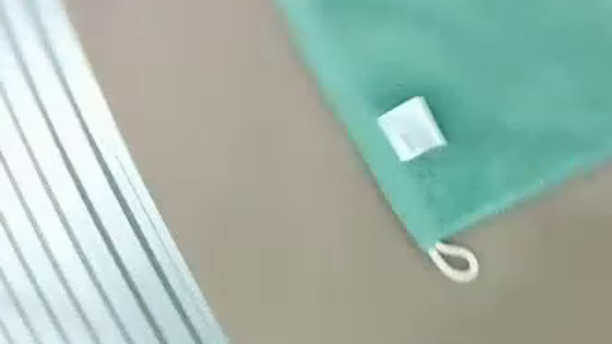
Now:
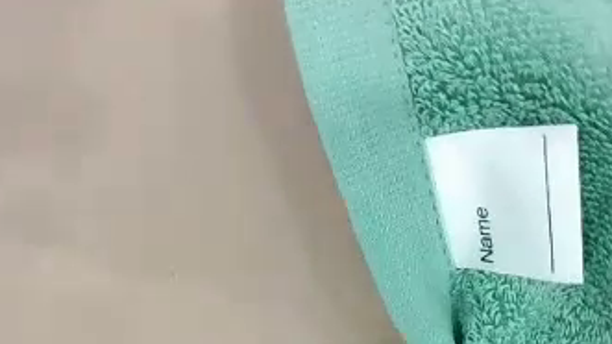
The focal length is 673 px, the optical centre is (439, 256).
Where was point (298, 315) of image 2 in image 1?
[362, 208]
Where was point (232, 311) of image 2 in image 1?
[335, 219]
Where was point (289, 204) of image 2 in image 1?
[342, 165]
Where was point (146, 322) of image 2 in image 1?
[301, 241]
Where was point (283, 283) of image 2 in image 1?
[351, 197]
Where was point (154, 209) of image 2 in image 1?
[290, 190]
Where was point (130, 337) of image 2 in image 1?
[296, 252]
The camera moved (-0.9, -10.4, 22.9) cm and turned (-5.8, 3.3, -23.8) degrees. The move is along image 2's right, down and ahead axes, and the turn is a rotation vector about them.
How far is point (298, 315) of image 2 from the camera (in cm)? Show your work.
In image 1: (362, 208)
Lens distortion: small
With the camera's turn undone = (362, 208) rotated by (5.8, -3.3, 23.8) degrees = (363, 104)
Disparity in y = 104 - 315 = -211 px
Pixels from centre = 104 - 256 = -152 px
Depth = (focal length * move down - pixels from centre * move ahead) / disparity = (673 * (-10.4) - (-152) * 22.9) / (-211) = (-6999.2 - (-3480.8)) / (-211) = -3518.4 / (-211) = 16.7 cm
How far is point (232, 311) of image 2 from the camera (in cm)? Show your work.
In image 1: (335, 219)
Lens distortion: too large to triangulate
Estimated depth ~ 16.5 cm
